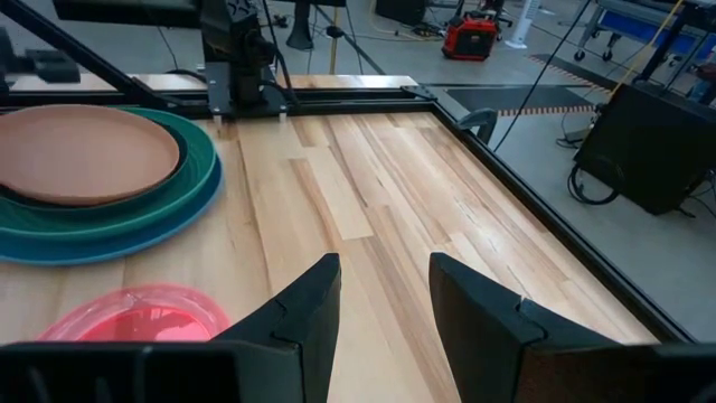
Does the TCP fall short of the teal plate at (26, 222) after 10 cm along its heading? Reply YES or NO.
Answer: YES.
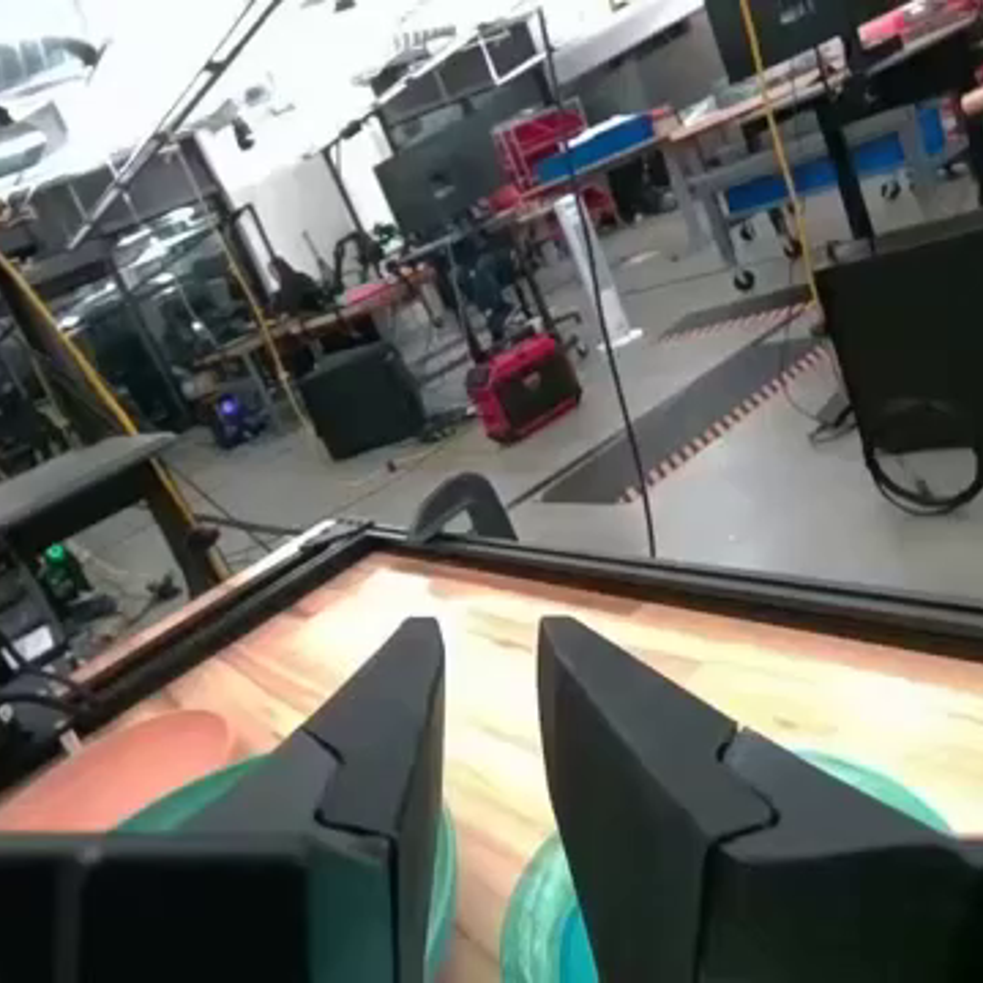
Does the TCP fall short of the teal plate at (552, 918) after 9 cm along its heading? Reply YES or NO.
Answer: YES.
